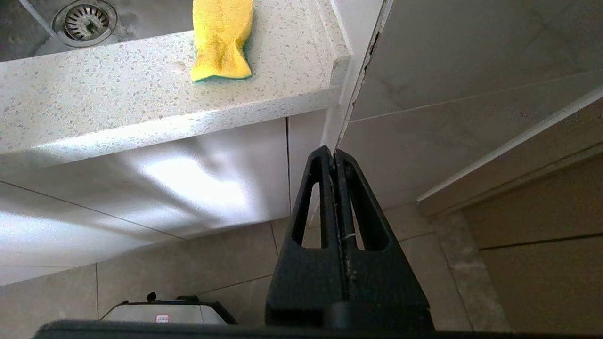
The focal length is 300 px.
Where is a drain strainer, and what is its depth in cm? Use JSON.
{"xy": [85, 22], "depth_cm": 63.1}
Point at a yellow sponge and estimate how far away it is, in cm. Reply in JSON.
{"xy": [223, 17], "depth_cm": 30.5}
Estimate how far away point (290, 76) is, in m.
0.309
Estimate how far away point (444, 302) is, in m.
1.130
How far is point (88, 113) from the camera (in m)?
0.295
